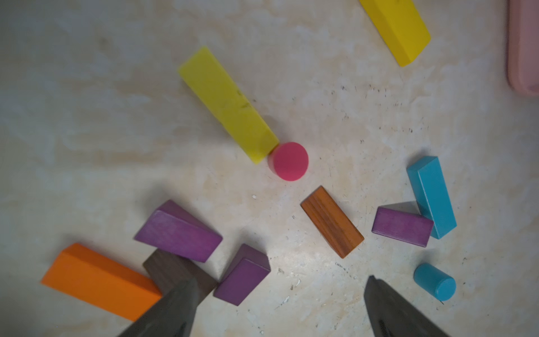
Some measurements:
<question>Suppose the frame gets spun around a half turn. Would the orange bar at (99, 281) then be to the left or right of the pink cylinder at (290, 161)?</question>
<answer>right</answer>
<question>With image x growing to the right, if the target is the orange bar at (99, 281) and the gripper is at the yellow bar at (227, 103), is the error (target x minus gripper x) positive or negative?</question>
<answer>negative</answer>
<question>Which side edge of the frame is the dark brown wedge closest to: left or right?</question>
<answer>left</answer>
<question>Seen from the wrist camera, if a straight sideways move brings the gripper against the dark brown wedge, which side of the dark brown wedge, right or left, gets touched?</question>
<answer>right</answer>
<question>If this image loads line by line from the top down, which of the pink cylinder at (290, 161) or the orange bar at (99, 281) appears on screen first?</question>
<answer>the pink cylinder</answer>
